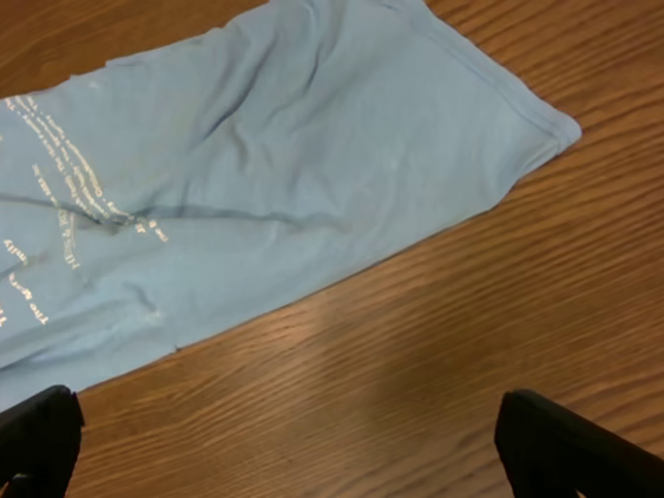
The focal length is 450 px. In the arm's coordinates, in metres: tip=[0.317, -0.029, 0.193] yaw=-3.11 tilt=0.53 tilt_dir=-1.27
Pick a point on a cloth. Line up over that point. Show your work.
Cloth: at (96, 216)
Going straight down, the gripper lands at: (335, 324)
Gap right in the image ≈ -0.178 m
Gap up in the image ≈ 0.075 m
Image right, in the arm's axes = (cos(yaw), sin(yaw)) = (cos(-3.11), sin(-3.11)) = (-1.000, -0.032)
Image up, in the arm's axes = (-sin(yaw), cos(yaw)) = (0.032, -1.000)
Move = gap right · image right + gap up · image up = -0.178 · (-1.000, -0.032) + 0.075 · (0.032, -1.000) = (0.180, -0.069) m
Goal = tip + move = (0.317, -0.029) + (0.180, -0.069) = (0.497, -0.098) m
Length of the move = √(0.180² + (-0.069)²) = 0.193 m
Lined up already (within 0.02 m)? 0.193 ≥ 0.02, so no
